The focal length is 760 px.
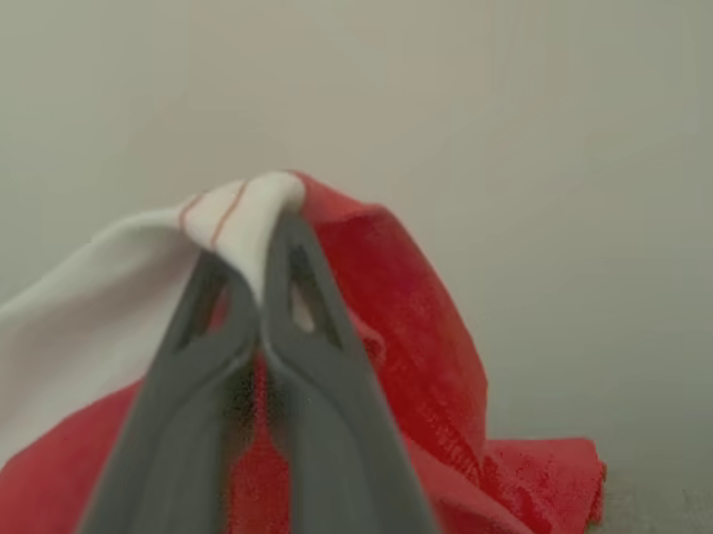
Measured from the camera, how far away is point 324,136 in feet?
1.279

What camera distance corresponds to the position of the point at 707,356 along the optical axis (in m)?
0.420

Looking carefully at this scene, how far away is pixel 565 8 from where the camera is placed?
0.341 m

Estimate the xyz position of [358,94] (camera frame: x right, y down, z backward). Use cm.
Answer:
(0.0, -8.7, -37.7)

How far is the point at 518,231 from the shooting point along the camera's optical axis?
1.319 ft

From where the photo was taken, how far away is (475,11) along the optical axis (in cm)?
34.8

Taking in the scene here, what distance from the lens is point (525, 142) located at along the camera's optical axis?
37.7cm

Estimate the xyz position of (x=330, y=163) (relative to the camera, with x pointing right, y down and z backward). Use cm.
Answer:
(-1.5, -5.4, -39.7)

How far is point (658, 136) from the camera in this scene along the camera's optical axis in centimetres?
36.5

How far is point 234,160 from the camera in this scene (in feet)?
1.312

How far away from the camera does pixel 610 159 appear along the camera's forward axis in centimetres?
37.4

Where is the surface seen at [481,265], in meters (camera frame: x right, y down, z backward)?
(0.064, -0.002, -0.415)
